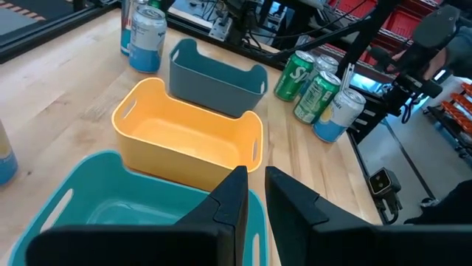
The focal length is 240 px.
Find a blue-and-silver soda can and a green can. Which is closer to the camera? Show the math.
Blue-and-silver soda can: pixel (148, 24), depth ≈ 45.2 cm
Green can: pixel (299, 67), depth ≈ 59.2 cm
Compare the depths: 45.2 < 59.2
Closer: blue-and-silver soda can
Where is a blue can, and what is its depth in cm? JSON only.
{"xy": [10, 162], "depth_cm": 27.0}
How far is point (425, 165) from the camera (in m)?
2.475
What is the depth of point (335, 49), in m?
1.279
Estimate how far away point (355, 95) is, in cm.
52.0
